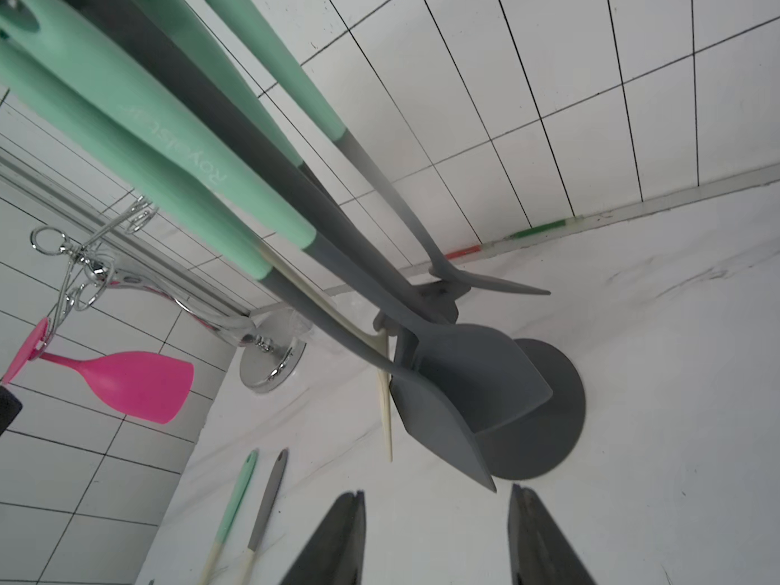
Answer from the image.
the mint green handle at x=61, y=38 relative offset (hand frame): 10.8 centimeters to the left, 10.2 centimeters up and 6.4 centimeters forward.
